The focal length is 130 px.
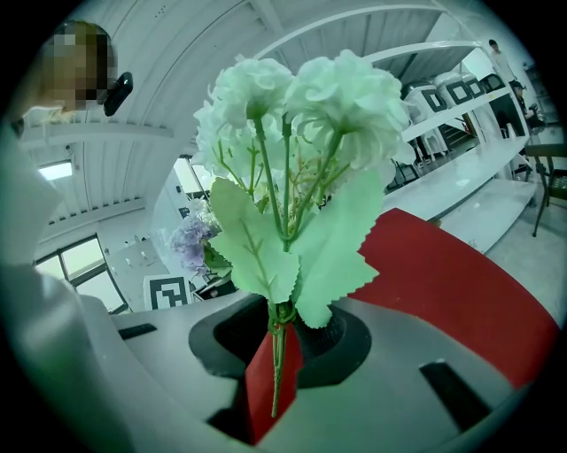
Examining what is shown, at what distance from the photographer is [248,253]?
0.249 ft

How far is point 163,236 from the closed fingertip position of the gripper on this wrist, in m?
3.280

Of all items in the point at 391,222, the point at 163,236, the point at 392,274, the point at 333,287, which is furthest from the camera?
the point at 163,236

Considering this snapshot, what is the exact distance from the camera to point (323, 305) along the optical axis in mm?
64

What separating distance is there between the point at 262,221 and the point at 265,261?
2.4 cm

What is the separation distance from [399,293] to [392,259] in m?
0.105

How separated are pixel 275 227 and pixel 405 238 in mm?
397

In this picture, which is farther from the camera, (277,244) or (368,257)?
(368,257)

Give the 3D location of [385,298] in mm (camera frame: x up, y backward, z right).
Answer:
(-137, -190, 188)

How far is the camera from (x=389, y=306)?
17.2 cm

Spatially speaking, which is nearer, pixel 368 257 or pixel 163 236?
pixel 368 257

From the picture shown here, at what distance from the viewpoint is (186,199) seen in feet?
10.778

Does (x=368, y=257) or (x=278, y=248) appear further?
(x=368, y=257)

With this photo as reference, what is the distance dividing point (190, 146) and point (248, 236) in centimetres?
567.4

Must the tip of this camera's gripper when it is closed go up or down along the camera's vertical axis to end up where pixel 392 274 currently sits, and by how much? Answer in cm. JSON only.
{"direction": "down", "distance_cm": 5.4}

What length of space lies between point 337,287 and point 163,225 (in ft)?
12.043

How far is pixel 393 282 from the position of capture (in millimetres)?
207

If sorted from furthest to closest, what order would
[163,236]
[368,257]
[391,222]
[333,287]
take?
[163,236]
[391,222]
[368,257]
[333,287]

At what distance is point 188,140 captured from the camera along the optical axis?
1.516 meters

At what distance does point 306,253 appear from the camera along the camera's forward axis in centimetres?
7.4

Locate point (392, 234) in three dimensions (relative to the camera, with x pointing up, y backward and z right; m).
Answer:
(-0.033, -0.343, 0.334)

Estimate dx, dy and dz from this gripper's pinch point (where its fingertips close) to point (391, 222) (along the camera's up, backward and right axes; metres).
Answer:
(0.058, -0.299, 0.396)

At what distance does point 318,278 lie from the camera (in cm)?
6.8

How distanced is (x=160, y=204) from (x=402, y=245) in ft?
13.243

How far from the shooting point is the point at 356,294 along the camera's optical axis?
24.4 centimetres

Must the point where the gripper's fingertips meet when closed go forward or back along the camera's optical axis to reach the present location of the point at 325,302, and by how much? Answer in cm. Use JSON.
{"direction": "back", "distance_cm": 4.2}

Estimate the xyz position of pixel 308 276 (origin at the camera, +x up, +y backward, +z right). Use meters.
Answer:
(-0.029, -0.071, 0.014)
